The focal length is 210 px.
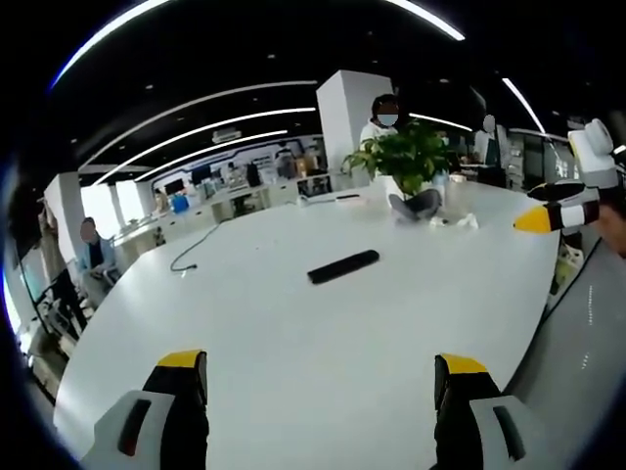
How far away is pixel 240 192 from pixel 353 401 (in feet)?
10.923

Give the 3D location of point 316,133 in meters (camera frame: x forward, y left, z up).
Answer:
(5.078, 0.211, 3.317)

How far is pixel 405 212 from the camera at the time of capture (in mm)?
552

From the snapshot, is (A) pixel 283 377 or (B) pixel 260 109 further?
(B) pixel 260 109

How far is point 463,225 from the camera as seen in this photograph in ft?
1.626

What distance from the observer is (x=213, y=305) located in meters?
0.349

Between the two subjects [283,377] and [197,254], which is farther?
[197,254]

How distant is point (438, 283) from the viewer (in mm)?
308

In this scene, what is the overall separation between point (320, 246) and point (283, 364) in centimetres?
34.1

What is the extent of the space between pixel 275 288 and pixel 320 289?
8.8 centimetres

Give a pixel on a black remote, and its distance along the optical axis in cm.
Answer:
[343, 267], 39.0 cm

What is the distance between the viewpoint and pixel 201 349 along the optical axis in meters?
0.247

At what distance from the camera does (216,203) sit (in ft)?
8.227

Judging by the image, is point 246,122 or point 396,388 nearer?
point 396,388

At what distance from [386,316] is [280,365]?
0.156 m

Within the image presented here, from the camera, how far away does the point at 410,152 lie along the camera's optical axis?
52.1 centimetres

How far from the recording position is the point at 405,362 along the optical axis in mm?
195

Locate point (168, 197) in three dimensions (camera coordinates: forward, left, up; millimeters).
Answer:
(4021, 3942, 1410)
